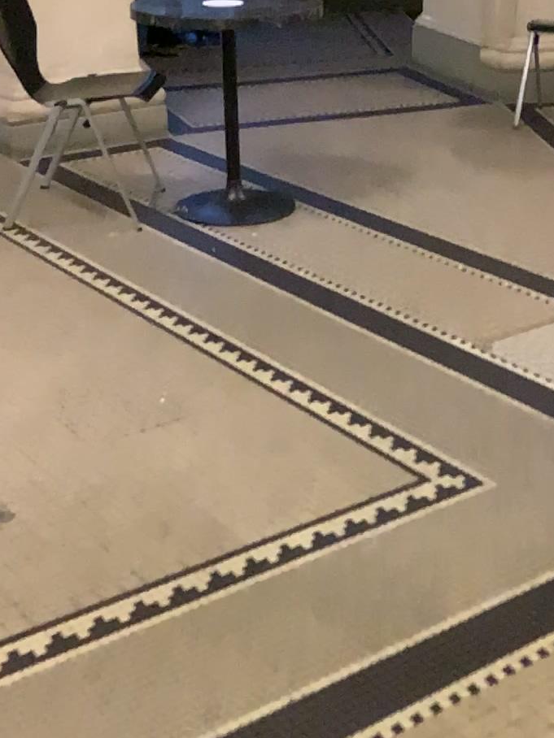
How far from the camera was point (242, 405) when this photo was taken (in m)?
3.13

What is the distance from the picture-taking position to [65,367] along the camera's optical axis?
3.36 meters

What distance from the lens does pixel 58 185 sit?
4847 mm

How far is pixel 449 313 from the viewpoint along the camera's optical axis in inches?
142

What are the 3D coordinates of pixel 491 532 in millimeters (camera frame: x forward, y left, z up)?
(2568, -429, -326)

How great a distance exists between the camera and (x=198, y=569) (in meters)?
2.49

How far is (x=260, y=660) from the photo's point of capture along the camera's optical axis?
87.3 inches

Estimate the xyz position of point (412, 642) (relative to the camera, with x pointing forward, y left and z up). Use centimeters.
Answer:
(224, -24, -47)

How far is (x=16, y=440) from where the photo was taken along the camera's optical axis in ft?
9.79

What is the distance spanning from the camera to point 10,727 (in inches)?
81.4

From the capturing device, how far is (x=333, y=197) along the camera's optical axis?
4.68 metres

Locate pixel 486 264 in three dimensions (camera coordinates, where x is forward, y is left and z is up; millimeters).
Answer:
(3970, -647, 324)
